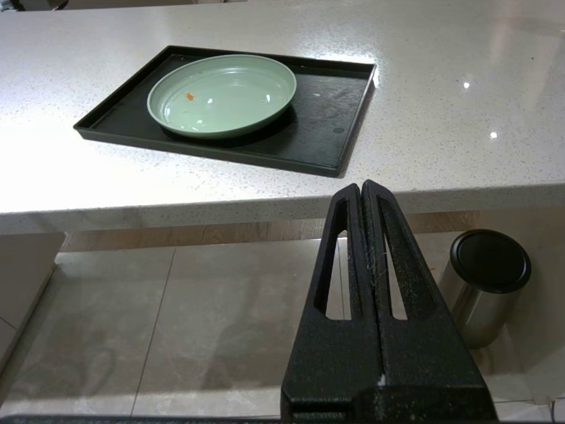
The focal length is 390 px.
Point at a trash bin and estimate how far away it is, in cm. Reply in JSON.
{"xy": [487, 271], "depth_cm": 101.7}
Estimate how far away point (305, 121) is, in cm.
53.6
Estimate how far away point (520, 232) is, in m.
1.118
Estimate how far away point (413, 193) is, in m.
0.445
